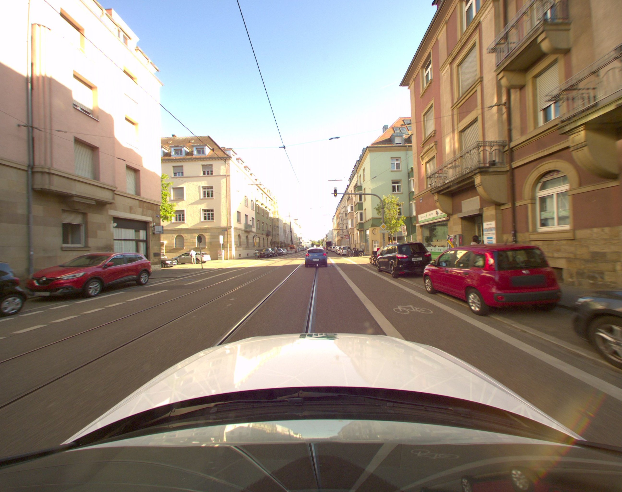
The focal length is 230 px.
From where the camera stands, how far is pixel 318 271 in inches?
561

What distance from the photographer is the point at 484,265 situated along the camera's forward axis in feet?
16.6

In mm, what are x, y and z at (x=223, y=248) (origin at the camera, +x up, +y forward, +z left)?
(-539, 33277, 13090)

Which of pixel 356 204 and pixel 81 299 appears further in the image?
pixel 356 204

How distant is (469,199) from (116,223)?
66.8 ft

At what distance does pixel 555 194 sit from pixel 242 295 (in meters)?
10.7

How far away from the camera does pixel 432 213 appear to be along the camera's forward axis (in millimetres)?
15052

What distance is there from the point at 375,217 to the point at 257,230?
24884 mm

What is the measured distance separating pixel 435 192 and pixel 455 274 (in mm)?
8069

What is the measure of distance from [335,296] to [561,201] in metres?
8.04

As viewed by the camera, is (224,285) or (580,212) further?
(224,285)

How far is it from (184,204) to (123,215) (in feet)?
65.9

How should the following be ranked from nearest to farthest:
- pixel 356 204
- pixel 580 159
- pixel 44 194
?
pixel 580 159, pixel 44 194, pixel 356 204

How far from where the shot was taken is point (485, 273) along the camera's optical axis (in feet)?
16.4

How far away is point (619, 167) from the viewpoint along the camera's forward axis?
219 inches

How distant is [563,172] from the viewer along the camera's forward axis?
7.07 m

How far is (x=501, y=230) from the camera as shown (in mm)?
9525

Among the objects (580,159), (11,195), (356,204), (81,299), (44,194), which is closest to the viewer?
(580,159)

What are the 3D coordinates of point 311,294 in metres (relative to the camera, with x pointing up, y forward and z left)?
(-1.59, 7.48, 0.13)

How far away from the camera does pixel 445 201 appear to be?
12.6m

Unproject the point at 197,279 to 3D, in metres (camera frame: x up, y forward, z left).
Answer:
(-1.90, 13.06, 6.63)

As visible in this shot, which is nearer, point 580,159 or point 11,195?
point 580,159

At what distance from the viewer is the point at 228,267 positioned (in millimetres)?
20363
